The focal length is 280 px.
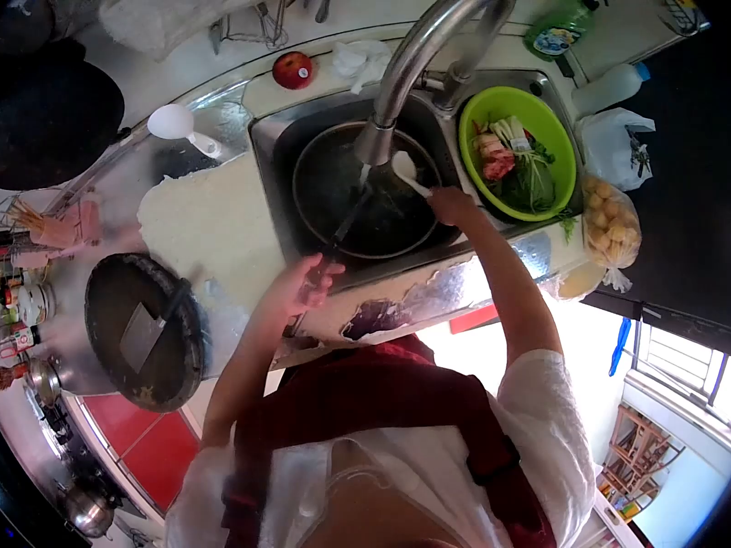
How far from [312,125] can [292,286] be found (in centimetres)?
37.9

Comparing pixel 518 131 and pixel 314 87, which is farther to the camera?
pixel 518 131

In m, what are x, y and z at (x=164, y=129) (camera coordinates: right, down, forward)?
(-0.290, -0.211, 0.293)

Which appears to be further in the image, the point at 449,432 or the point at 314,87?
the point at 314,87

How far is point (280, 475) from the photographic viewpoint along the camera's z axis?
183mm

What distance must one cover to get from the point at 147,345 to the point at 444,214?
0.65 metres

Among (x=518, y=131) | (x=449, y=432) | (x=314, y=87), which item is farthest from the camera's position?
(x=518, y=131)

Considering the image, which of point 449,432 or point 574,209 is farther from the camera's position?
point 574,209

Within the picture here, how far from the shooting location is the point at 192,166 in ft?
1.51

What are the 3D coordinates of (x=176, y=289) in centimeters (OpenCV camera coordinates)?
(-36.3, 3.1, 45.4)

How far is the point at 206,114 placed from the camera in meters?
0.45

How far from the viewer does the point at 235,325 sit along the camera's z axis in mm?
506

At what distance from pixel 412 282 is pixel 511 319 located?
20.3cm

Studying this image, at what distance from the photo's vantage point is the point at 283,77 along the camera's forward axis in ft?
1.30

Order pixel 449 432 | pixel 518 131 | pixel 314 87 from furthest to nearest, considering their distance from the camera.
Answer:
pixel 518 131
pixel 314 87
pixel 449 432

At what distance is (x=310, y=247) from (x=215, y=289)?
0.21m

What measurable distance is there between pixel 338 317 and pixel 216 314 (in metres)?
0.24

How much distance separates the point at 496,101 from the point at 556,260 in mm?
400

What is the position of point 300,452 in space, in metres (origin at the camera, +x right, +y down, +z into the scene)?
(-0.054, 0.155, 0.203)

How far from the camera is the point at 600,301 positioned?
0.64 metres

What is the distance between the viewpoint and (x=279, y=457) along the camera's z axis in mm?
196

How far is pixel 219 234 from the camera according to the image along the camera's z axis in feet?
1.58

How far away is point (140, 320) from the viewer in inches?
17.43
